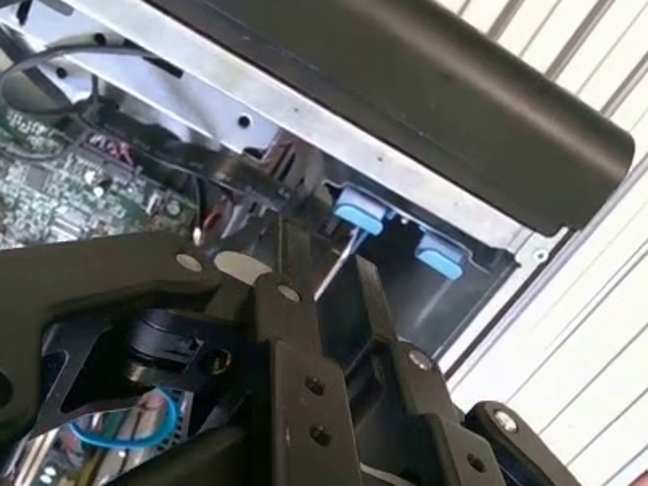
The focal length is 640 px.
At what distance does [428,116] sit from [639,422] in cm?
37.1

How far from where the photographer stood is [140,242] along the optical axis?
0.113 metres

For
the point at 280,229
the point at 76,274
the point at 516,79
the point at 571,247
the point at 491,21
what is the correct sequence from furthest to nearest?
the point at 571,247 → the point at 491,21 → the point at 516,79 → the point at 280,229 → the point at 76,274

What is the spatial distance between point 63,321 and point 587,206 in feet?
0.528

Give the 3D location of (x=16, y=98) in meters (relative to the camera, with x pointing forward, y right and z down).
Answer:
(0.333, -0.162, -0.076)

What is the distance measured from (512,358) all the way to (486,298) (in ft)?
0.728

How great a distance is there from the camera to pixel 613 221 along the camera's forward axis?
15.12 inches

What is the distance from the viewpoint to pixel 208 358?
11.4cm

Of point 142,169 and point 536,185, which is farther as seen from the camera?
point 142,169

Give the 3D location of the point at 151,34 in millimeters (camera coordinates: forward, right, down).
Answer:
(172, -46, -56)

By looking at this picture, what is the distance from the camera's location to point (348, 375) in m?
0.136

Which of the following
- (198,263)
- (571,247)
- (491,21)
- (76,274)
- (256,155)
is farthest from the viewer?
(571,247)

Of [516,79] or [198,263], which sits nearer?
[198,263]

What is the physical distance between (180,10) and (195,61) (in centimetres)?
1.3

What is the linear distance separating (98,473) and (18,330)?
0.365 m

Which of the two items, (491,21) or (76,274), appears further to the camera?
(491,21)

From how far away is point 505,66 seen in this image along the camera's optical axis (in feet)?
0.608

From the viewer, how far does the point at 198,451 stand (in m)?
0.081

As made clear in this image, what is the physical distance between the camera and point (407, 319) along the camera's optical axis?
273 mm

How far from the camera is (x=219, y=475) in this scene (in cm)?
7.8

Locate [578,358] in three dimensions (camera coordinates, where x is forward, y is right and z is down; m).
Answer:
(0.425, 0.169, 0.077)

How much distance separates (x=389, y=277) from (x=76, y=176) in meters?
0.178

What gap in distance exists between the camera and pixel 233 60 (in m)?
0.176
